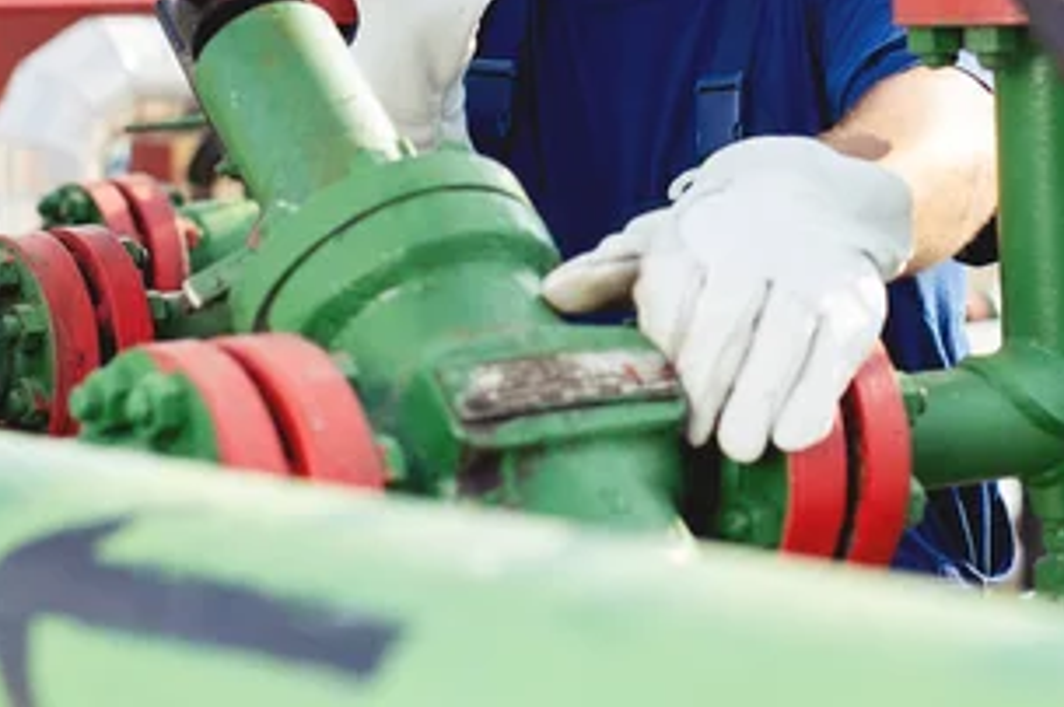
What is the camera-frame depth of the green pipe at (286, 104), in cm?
194.7
